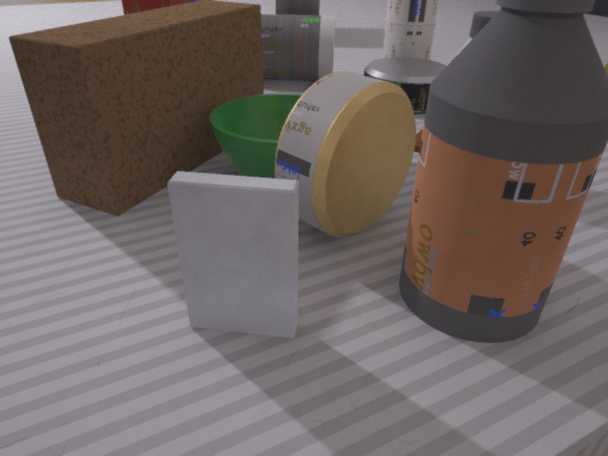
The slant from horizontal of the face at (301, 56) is 88 degrees.
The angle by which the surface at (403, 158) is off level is 90 degrees.
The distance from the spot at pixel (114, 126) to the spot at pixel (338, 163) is 13.1 cm.
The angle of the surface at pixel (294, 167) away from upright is 9 degrees.
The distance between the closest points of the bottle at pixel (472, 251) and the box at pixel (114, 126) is 16.7 cm.
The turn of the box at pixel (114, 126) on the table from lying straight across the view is 64 degrees.
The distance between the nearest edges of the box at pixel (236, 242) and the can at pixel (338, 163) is 4.6 cm.
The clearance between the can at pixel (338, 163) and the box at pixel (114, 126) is 9.4 cm.
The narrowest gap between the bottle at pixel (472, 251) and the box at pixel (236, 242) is 5.2 cm.
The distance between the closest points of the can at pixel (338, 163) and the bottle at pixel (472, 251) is 3.3 cm.
